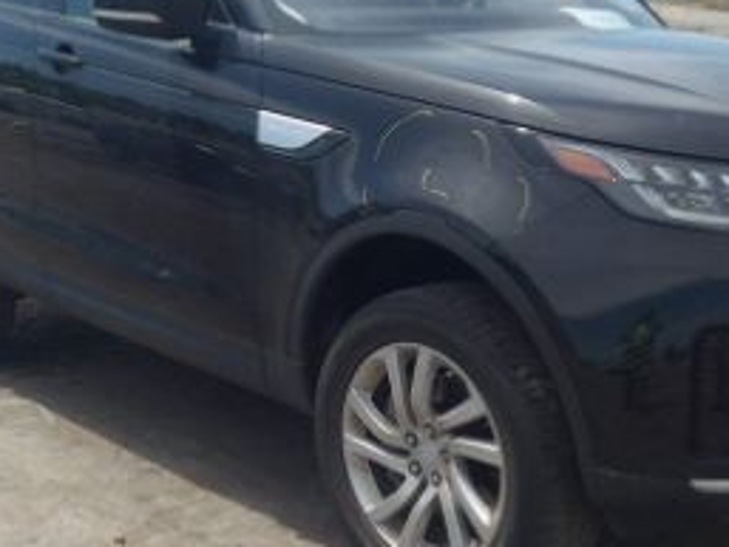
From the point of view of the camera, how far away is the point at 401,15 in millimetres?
4016

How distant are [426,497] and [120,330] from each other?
144 cm

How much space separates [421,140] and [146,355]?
291cm

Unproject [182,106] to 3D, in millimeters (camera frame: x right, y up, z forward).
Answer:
(-523, 480, 3969)

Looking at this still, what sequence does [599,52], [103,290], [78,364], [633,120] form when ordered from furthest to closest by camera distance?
[78,364], [103,290], [599,52], [633,120]

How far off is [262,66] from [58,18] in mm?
1135

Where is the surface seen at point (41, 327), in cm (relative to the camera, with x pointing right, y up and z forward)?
(-151, -25, 636)

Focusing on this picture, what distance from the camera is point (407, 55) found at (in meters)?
3.58

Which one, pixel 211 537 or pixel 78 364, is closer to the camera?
pixel 211 537

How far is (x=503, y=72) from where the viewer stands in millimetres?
3380

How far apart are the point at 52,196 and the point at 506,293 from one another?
79.8 inches

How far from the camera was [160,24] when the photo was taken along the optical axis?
12.5ft

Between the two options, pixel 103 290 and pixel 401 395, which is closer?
pixel 401 395

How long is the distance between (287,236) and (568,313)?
0.94 metres

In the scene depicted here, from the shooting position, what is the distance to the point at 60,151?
4500 mm

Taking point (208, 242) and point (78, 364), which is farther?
point (78, 364)

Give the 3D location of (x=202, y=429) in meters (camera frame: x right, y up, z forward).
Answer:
(-0.59, -0.57, 4.95)

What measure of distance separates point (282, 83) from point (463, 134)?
657 mm

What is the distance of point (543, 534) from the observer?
124 inches

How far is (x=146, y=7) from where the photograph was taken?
147 inches

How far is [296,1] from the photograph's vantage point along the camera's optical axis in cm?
391

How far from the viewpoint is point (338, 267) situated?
3563 millimetres

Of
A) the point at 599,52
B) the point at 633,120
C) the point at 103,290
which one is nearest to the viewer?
the point at 633,120
